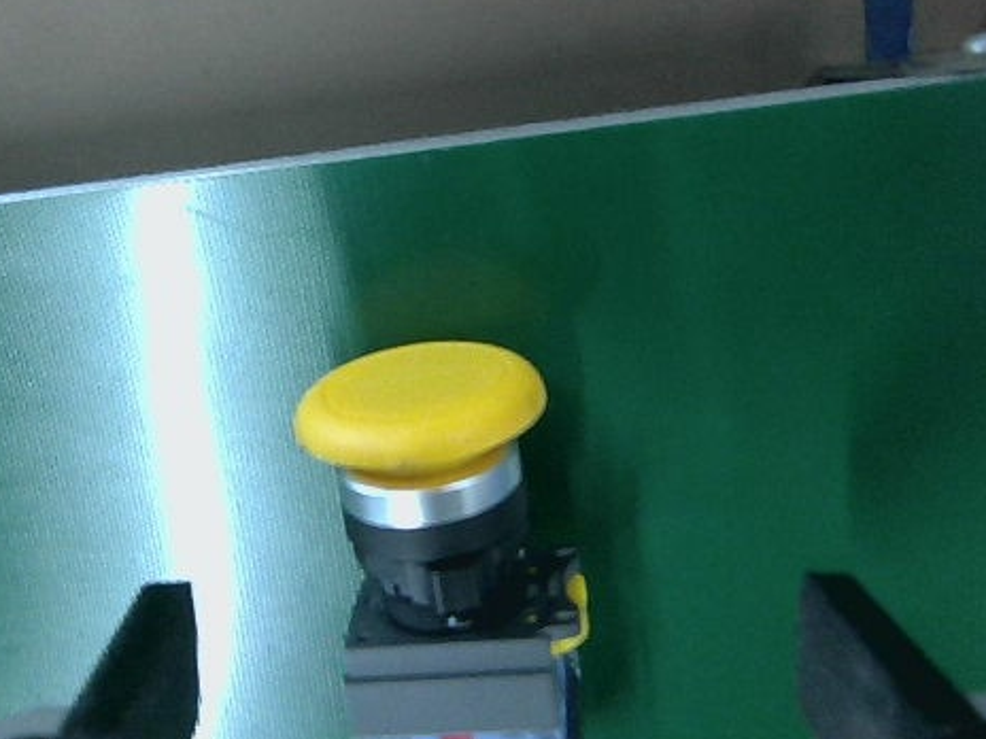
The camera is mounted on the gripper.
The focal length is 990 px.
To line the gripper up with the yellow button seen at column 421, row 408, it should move 1 centimetre left and 3 centimetres up.
